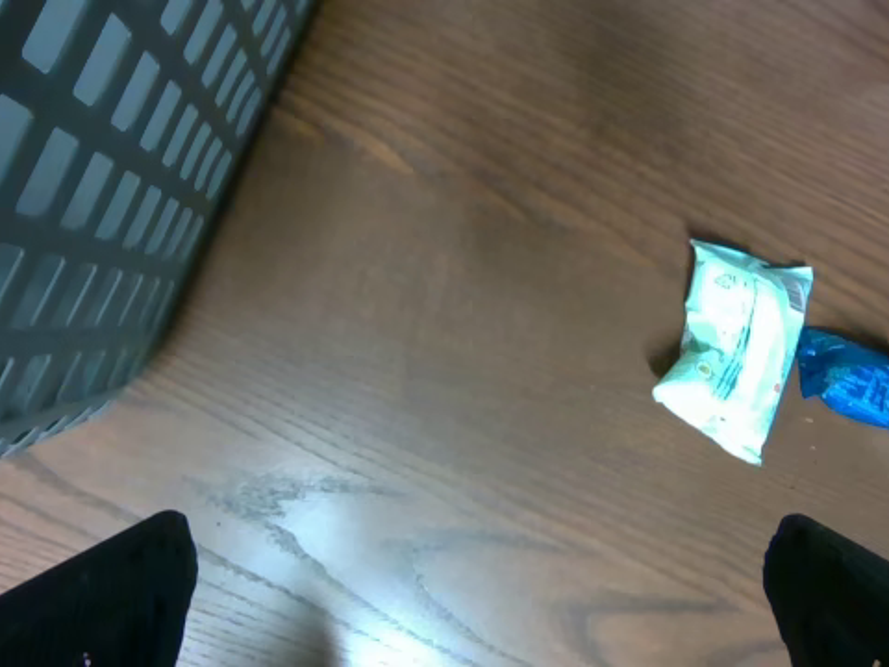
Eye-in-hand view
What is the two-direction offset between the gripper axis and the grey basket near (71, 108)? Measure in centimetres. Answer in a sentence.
The alignment correction needed for the grey basket near (71, 108) in the gripper's own frame is 11.9 centimetres to the left and 5.5 centimetres up.
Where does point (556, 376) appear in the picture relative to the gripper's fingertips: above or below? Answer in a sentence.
In the picture, point (556, 376) is above the gripper's fingertips.
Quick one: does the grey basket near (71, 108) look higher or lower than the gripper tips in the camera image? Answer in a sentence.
In the camera image, the grey basket near (71, 108) appears higher than the gripper tips.
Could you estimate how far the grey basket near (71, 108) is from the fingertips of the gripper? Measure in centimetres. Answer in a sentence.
The distance from the fingertips to the grey basket near (71, 108) is 17.5 centimetres.
